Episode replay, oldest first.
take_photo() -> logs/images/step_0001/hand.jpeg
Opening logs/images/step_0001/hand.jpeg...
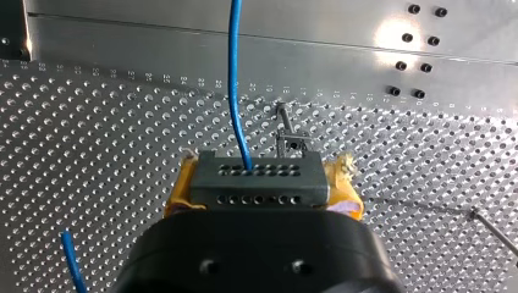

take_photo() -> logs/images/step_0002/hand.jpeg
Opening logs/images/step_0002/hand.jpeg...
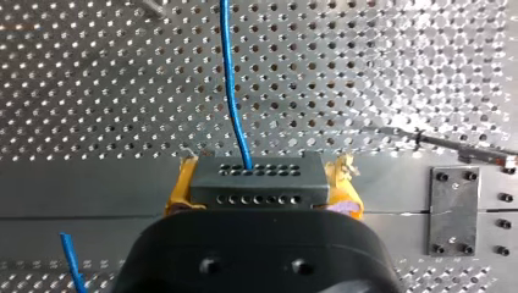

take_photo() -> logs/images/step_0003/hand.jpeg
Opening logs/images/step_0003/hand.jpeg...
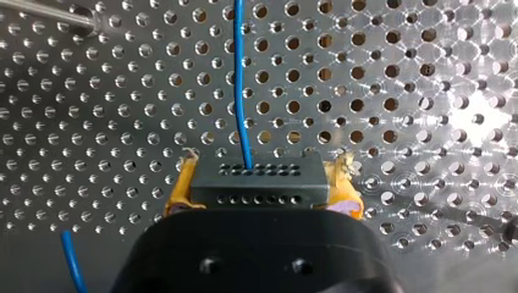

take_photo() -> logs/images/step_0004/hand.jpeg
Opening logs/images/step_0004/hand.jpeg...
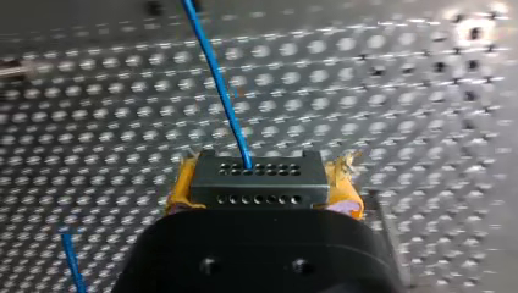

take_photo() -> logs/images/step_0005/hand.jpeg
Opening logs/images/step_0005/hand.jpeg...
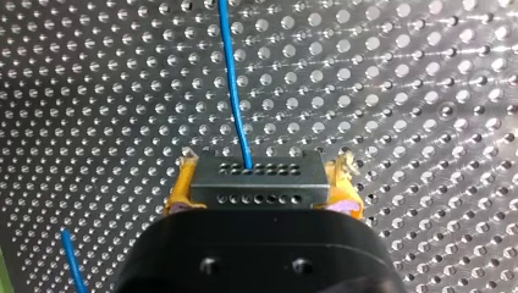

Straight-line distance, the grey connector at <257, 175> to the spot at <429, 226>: 22 centimetres.
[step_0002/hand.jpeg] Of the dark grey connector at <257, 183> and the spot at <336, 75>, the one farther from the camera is the spot at <336, 75>.
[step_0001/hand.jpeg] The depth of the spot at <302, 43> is 41 centimetres.
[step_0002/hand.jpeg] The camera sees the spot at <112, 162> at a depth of 41 centimetres.
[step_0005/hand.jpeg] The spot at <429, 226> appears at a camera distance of 29 centimetres.
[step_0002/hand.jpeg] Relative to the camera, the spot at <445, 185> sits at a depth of 39 centimetres.
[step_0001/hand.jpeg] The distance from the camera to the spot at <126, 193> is 48 centimetres.
